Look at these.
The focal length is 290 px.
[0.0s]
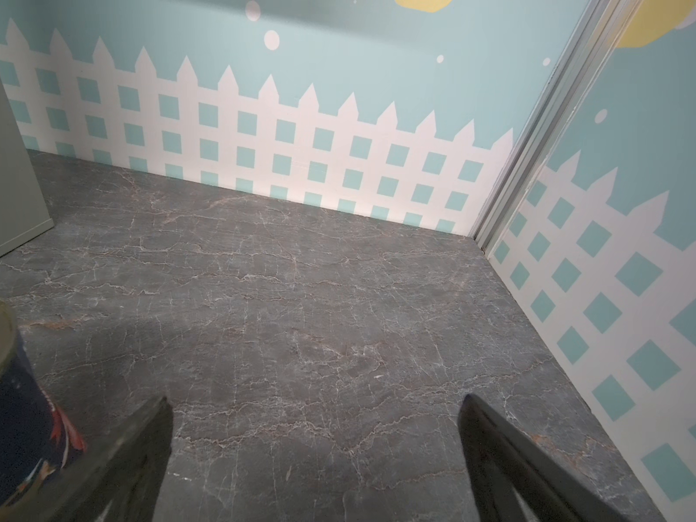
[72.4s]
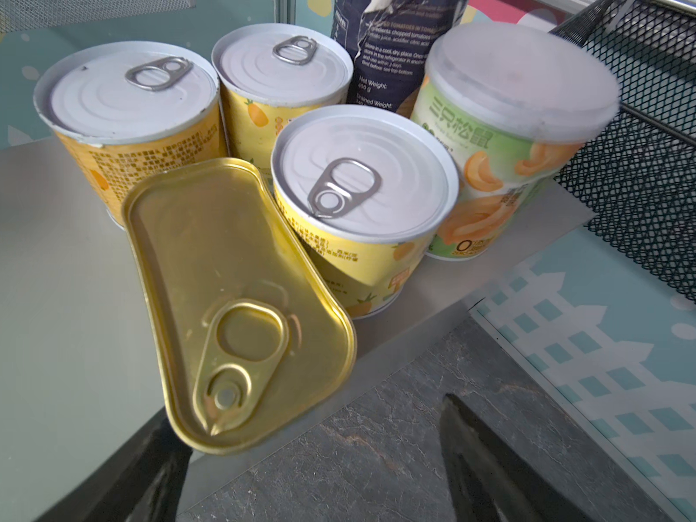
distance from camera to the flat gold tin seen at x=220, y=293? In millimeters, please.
92 mm

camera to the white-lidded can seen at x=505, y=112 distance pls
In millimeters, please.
111 mm

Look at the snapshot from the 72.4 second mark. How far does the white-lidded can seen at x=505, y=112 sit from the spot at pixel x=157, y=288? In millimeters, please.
134 mm

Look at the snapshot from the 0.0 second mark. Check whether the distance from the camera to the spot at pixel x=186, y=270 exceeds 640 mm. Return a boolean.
False

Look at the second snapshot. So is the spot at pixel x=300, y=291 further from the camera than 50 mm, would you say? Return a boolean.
True

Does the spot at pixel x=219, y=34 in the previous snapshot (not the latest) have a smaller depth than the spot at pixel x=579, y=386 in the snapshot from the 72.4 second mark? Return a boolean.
True

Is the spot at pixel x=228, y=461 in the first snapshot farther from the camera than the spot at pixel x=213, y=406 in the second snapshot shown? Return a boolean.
True

